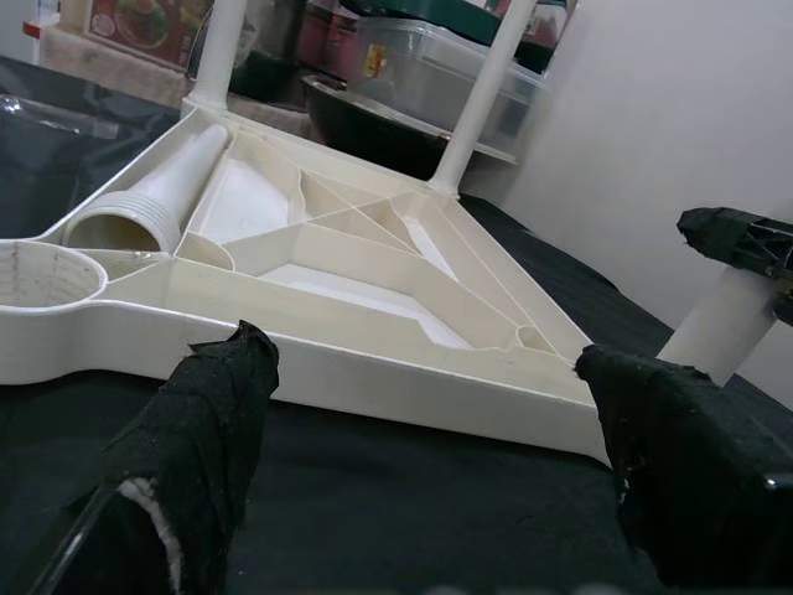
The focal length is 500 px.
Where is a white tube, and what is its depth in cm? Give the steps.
Location: (216, 67)
Edge pixels: (203, 49), (234, 55)
Apparent span = √((234 - 203)² + (55 - 49)²) = 32 px
Real span ≈ 2.9 cm
Depth = focal length · real span / apparent span = 500 · 2.9 / 32 = 45.3 cm
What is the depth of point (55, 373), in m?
0.16
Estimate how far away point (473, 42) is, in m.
0.70
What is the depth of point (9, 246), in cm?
16.2
